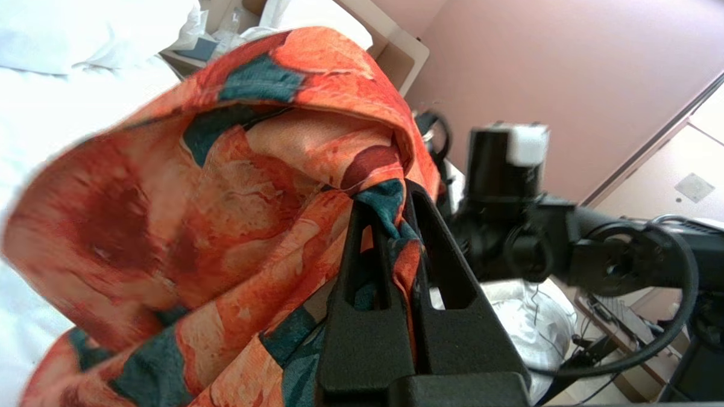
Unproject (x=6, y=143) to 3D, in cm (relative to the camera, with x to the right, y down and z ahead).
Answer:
(-50.1, -8.5, 53.9)

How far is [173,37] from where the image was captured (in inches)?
39.55

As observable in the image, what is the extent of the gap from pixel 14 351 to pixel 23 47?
57.4 centimetres

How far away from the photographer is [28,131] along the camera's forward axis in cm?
58.1

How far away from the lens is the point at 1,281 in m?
0.40

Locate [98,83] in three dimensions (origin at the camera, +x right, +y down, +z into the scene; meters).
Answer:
(-0.547, -0.250, 0.800)

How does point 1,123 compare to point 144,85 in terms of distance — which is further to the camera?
point 144,85

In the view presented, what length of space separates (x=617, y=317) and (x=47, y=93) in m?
1.60

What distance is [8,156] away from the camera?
1.719 feet

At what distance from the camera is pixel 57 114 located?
652mm

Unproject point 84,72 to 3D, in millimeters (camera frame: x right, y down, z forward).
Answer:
(-577, -272, 799)

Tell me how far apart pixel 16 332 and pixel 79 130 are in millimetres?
399

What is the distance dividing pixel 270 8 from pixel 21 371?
1778mm

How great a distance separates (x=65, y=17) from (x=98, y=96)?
0.466ft

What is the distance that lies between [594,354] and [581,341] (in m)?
0.11

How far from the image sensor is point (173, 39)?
1008 millimetres

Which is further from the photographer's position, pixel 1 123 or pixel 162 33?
pixel 162 33

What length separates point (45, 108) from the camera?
645 mm

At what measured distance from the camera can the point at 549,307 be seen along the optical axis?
151.9 cm

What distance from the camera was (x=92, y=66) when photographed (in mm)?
837
